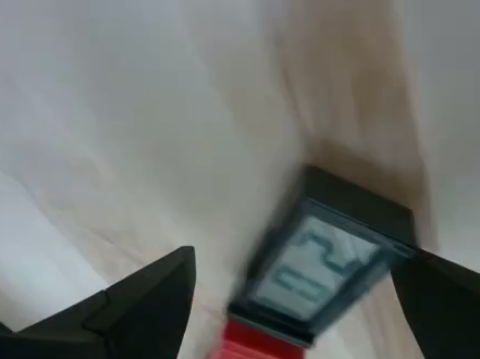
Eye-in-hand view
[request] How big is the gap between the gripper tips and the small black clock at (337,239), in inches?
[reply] Something like 0.7 in.
